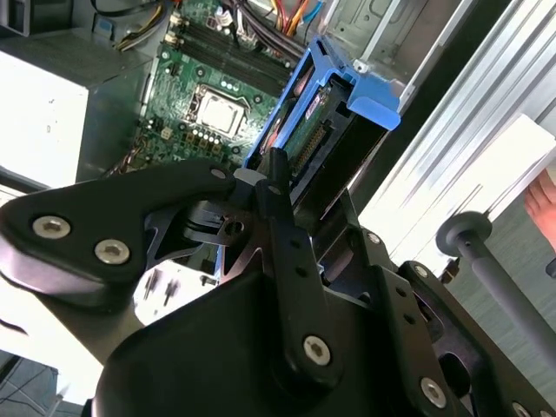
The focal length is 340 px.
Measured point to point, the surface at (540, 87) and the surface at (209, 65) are 16 inches apart.
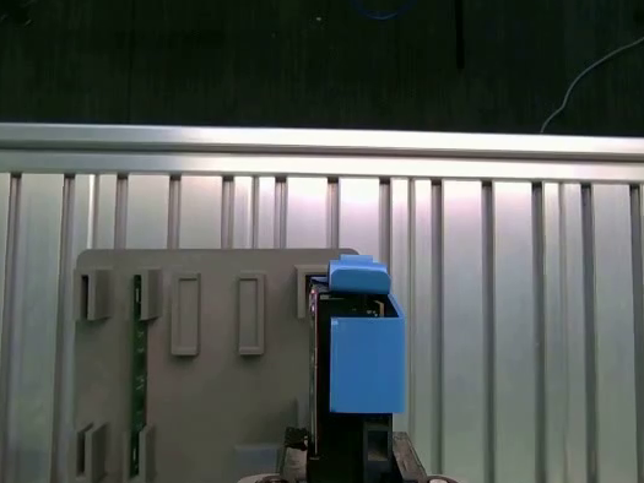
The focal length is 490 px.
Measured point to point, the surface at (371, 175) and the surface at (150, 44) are 40 inches apart.
